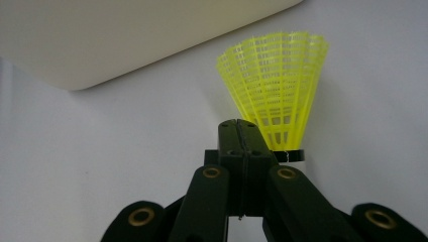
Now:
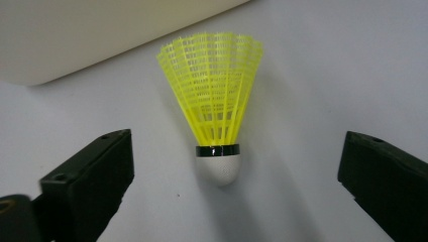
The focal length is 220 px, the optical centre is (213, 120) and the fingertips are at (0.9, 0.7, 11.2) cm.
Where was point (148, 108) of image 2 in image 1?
[198, 114]
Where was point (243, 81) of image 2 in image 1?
[312, 82]
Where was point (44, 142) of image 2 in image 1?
[89, 148]
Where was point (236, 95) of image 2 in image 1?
[306, 97]
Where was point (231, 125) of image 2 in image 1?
[298, 129]
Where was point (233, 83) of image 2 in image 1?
[304, 84]
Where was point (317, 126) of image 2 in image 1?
[380, 132]
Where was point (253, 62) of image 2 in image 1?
[319, 63]
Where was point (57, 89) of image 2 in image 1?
[98, 94]
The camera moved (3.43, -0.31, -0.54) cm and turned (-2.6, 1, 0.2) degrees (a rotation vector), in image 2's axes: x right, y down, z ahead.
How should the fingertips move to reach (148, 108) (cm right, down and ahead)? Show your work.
Same point in image 1: (198, 114)
Lens distortion: small
Without the rotation = (198, 114) rotated by (2.6, -1, -0.2) degrees = (194, 104)
Disparity in x = 194 − 148 = 46 px
Pixels from centre = 194 − 213 = -19 px
Depth = (focal length × move right − pixels from centre × move ahead) ÷ disparity = (220 × 3.43 − (-19) × (-0.54)) ÷ 46 = (754.6 − 10.26) ÷ 46 = 744.34 ÷ 46 = 16.2 cm
Right of the camera = (x − centre x) × depth ÷ focal length = (148 − 213) × 16.2 ÷ 220 = -4.8 cm
Down from the camera = (y − centre y) × depth ÷ focal length = (108 − 120) × 16.2 ÷ 220 = -0.9 cm
From the fingertips = (right, down, depth) − fingertips = (-4.8, -0.9, 16.2) − (0.9, 0.7, 11.2) = (-5.7, -1.6, 5.0) cm
Between the fingers? no
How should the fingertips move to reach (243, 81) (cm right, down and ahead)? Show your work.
Same point in image 1: (312, 82)
Lens distortion: small
Without the rotation = (312, 82) rotated by (2.6, -1, -0.2) degrees = (308, 72)
Disparity in x = 308 − 243 = 65 px
Pixels from centre = 308 − 213 = 95 px
Depth = (focal length × move right − pixels from centre × move ahead) ÷ disparity = (220 × 3.43 − 95 × (-0.54)) ÷ 65 = (754.6 − (-51.3)) ÷ 65 = 805.9 ÷ 65 = 12.4 cm
Right of the camera = (x − centre x) × depth ÷ focal length = (243 − 213) × 12.4 ÷ 220 = 1.7 cm
Down from the camera = (y − centre y) × depth ÷ focal length = (81 − 120) × 12.4 ÷ 220 = -2.2 cm
From the fingertips = (right, down, depth) − fingertips = (1.7, -2.2, 12.4) − (0.9, 0.7, 11.2) = (0.8, -2.9, 1.2) cm
Between the fingers? no
